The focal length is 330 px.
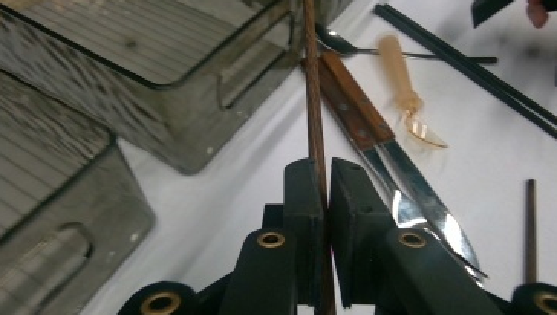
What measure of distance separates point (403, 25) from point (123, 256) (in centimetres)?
31.2

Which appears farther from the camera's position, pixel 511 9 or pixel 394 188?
pixel 511 9

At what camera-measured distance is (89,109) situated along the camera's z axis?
0.224 meters

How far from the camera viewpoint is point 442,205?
8.19 inches

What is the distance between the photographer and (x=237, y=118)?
22.9 cm

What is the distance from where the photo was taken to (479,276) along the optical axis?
0.617 feet

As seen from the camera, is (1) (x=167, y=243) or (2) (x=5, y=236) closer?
(2) (x=5, y=236)

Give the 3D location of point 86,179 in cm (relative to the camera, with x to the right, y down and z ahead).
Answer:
(-7.4, 0.9, 13.0)

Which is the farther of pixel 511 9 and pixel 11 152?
pixel 511 9

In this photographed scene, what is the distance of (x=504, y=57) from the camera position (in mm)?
307

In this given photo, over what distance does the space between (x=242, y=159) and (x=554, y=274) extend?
0.206 meters

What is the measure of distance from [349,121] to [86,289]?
7.34 inches

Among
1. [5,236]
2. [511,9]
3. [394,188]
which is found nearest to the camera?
[5,236]

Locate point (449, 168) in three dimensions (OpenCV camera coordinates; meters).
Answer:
(0.122, 0.008, 0.231)

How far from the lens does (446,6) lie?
35.5cm

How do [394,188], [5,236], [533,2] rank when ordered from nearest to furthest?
[5,236] < [394,188] < [533,2]

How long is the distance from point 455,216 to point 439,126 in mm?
78

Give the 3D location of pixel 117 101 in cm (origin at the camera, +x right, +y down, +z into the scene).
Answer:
(-9.0, -3.1, 19.0)

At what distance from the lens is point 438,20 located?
33.9 centimetres

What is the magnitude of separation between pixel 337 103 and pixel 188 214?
0.132 metres

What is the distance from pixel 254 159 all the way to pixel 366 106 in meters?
0.094

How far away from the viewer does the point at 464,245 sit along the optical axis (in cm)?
19.4

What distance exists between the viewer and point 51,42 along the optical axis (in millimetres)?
179
